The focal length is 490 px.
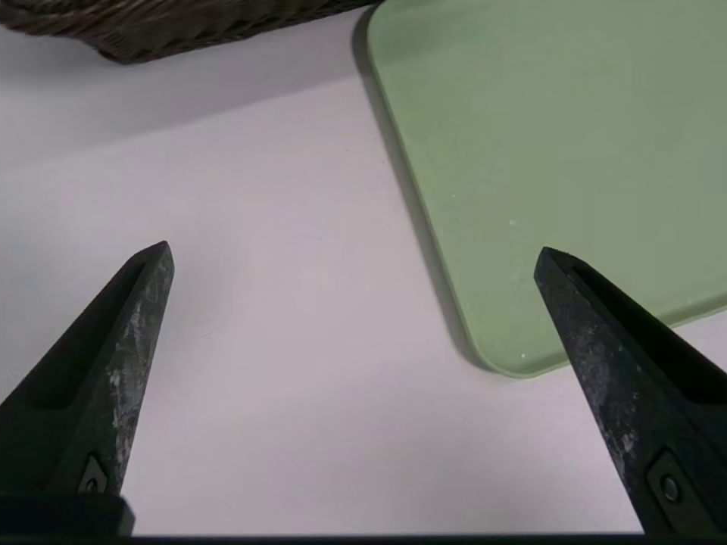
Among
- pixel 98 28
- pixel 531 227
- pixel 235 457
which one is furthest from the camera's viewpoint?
pixel 531 227

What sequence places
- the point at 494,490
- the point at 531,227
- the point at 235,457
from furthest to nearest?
the point at 531,227 > the point at 494,490 > the point at 235,457

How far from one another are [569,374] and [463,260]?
10.0cm

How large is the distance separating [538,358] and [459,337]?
0.172 ft

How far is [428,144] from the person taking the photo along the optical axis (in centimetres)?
33.4

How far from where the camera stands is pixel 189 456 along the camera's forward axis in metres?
0.28

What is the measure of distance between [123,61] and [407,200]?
20.9 cm

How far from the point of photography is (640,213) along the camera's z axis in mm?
351

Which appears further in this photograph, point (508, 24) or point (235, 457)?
point (508, 24)

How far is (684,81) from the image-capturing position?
37.3 cm

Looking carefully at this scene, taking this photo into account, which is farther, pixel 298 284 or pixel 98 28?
pixel 298 284

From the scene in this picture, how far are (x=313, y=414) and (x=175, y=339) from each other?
0.10 metres

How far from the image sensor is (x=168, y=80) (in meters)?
0.32

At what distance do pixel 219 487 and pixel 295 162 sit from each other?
0.684 feet

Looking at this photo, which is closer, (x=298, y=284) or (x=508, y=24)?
(x=298, y=284)

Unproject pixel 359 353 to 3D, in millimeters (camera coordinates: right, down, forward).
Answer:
(-3, 51, 308)

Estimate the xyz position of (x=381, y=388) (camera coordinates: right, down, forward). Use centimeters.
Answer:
(1.0, 7.3, 30.7)

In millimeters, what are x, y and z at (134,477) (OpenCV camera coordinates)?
(-136, 122, 275)

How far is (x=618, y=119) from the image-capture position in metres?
0.36

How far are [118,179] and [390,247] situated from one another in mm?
181

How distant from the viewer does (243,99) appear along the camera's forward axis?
32.1cm

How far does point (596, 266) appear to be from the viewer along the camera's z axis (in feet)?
1.12

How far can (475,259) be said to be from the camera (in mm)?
327
